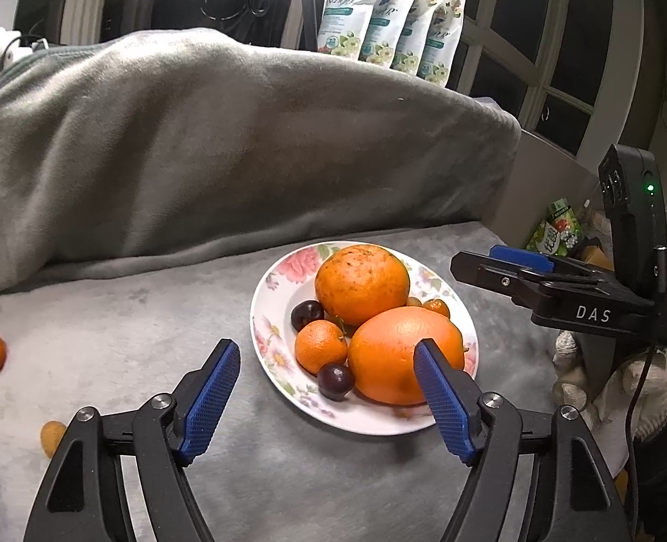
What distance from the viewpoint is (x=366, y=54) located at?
1.227ft

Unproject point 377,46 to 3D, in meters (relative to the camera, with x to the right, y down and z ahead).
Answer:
(0.074, -0.365, 0.361)

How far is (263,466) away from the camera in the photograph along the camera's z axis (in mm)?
141

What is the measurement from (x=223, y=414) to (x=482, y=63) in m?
1.698

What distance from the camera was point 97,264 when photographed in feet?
0.701

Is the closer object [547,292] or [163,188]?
[547,292]

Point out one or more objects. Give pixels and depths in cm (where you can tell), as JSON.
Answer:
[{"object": "blanket-covered backrest", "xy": [221, 153], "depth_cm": 20.5}, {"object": "flowered white plate", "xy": [276, 278], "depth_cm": 22.4}, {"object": "tan fruit", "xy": [52, 437]}, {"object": "green carton", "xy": [555, 232], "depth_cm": 58.8}, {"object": "small mandarin", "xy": [321, 346], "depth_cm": 17.9}]

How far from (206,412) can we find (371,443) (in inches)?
5.00

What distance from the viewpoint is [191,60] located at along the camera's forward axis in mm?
153

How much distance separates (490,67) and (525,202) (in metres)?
1.156

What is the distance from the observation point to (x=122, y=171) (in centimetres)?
17.9

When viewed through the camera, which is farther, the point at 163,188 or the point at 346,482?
the point at 163,188

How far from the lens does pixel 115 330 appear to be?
0.586ft

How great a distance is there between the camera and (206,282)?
240 mm

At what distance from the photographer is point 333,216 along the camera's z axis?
32.2 cm

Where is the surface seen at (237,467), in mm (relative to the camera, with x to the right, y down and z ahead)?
(-57, 118, 136)

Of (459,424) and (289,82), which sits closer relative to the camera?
(459,424)

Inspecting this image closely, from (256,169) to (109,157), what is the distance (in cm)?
13.0
